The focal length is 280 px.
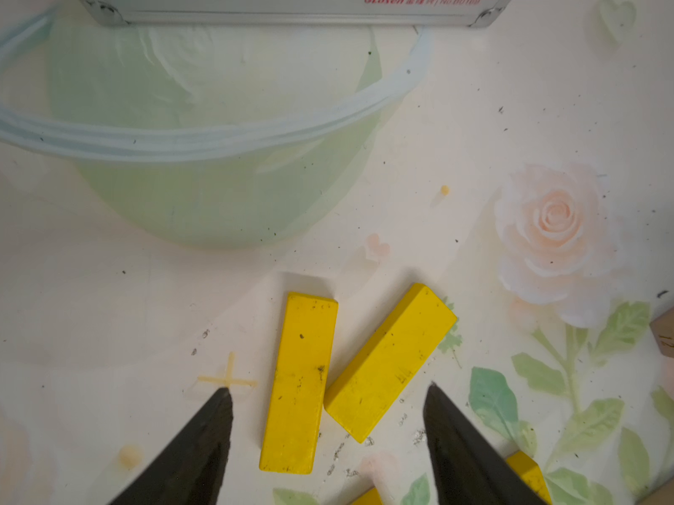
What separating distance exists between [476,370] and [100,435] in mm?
228

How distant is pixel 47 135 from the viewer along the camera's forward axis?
0.155 m

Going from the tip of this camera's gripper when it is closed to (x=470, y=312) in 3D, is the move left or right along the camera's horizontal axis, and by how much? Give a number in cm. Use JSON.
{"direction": "right", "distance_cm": 9.1}

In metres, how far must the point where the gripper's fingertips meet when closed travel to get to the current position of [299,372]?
0.069

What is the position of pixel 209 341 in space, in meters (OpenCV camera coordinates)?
(-0.075, 0.049, 0.166)

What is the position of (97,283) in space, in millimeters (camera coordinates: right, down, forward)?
(-135, 16, 156)

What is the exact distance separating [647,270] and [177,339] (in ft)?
1.095

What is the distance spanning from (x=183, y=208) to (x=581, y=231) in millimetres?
274

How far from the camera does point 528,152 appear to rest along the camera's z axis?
0.205m

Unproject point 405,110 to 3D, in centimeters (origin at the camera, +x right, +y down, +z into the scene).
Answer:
(4.6, -9.0, 18.9)

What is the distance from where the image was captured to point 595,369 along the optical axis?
211mm

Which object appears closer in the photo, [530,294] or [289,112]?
[289,112]

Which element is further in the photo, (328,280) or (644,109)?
(644,109)

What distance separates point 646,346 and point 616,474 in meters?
0.089

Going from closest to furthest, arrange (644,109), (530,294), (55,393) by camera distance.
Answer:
(55,393) < (530,294) < (644,109)

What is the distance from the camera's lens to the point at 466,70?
0.198 m

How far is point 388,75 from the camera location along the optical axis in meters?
0.188

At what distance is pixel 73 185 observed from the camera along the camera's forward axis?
0.513 ft

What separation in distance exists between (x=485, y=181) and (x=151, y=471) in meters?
0.218

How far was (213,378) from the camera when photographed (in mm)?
166

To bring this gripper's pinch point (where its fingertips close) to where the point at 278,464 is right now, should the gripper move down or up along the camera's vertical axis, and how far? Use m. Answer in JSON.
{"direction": "down", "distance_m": 0.062}

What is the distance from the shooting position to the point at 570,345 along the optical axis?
20.7 cm

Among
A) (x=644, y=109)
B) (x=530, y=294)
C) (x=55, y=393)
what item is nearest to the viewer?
(x=55, y=393)

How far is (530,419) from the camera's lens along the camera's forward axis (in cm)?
20.1

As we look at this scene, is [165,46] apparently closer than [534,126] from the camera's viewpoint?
Yes

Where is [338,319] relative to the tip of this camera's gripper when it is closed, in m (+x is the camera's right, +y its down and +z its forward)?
(0.002, -0.009, 0.081)

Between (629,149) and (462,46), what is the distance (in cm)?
15.0
